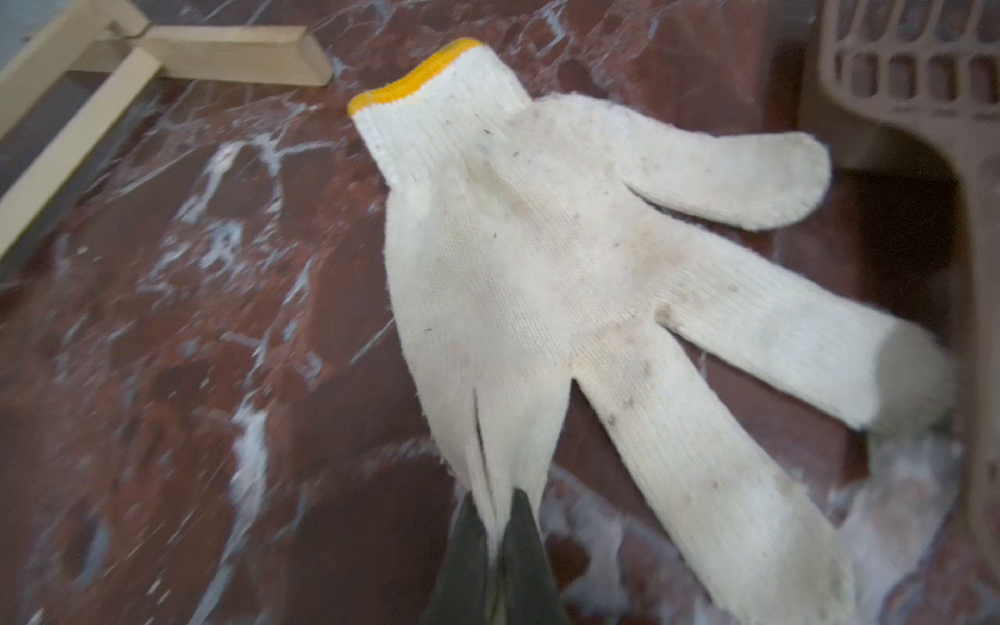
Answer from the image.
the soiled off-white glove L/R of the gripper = right
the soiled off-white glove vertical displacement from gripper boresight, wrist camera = up 0.04 m
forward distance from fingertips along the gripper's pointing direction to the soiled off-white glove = 0.05 m
